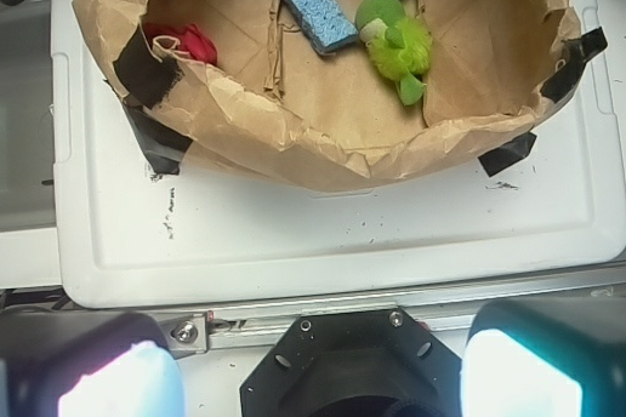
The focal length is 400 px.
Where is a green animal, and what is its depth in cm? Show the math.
Position in the image: (398, 39)
Edge pixels: (365, 1), (422, 75)
Span in pixels = sqrt((422 - 365)^2 + (75 - 1)^2) = 93 px
Actual span: about 6.1 cm
Distance from the camera = focal length * actual span / span in pixels = 400 * 6.1 / 93 = 26.2 cm
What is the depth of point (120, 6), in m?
0.173
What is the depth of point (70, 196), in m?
0.287
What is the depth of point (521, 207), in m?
0.277
